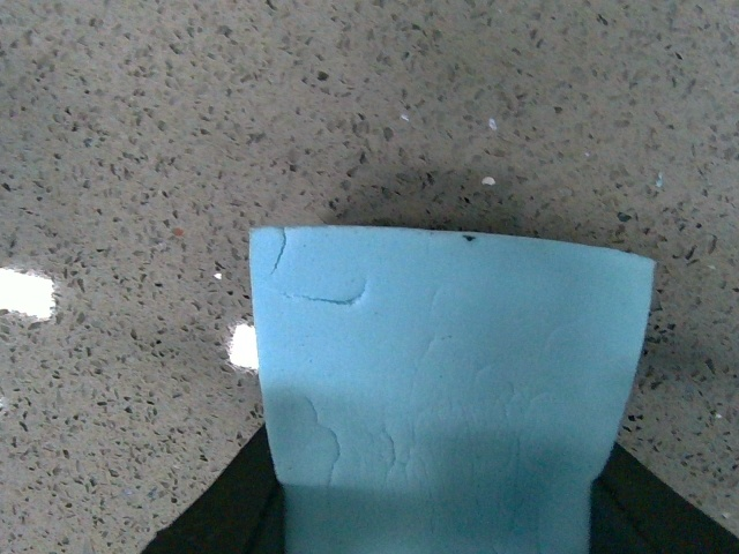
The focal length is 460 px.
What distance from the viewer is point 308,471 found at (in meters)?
0.068

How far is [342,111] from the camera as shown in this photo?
11.6 cm

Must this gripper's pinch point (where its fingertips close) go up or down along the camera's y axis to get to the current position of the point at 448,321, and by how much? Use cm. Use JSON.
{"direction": "up", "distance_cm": 1.7}

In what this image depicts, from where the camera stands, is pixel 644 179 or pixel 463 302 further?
pixel 644 179

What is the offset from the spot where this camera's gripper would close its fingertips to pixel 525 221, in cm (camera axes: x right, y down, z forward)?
(3.1, -3.8, 1.4)

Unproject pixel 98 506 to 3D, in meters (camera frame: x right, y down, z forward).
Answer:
(-0.080, 0.066, 0.134)

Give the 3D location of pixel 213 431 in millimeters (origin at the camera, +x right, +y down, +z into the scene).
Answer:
(-44, 41, 128)

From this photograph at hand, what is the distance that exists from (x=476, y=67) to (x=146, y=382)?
0.399 ft

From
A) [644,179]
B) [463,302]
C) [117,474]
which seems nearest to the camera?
[463,302]

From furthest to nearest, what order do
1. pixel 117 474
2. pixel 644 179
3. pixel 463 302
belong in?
pixel 117 474, pixel 644 179, pixel 463 302

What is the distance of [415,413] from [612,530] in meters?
0.031

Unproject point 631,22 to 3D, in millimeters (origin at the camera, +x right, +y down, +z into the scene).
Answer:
(62, -62, 108)

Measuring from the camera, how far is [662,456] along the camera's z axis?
4.62 inches

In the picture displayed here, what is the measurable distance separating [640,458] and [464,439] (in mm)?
80

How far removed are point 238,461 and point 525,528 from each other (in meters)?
0.046

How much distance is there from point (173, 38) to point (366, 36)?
51 mm

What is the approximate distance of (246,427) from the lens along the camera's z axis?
127 mm

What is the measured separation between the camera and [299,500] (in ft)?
0.225

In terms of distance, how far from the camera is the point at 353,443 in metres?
0.066

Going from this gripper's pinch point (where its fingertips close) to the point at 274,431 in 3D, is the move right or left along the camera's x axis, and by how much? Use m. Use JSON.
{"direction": "left", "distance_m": 0.022}

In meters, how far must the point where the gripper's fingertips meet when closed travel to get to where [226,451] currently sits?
0.061

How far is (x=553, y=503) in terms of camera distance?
0.221 feet

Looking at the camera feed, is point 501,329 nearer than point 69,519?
Yes

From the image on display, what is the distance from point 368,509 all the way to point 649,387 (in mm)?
87

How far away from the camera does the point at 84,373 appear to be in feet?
0.428

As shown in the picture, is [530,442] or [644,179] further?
[644,179]

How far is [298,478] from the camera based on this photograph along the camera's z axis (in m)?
0.068
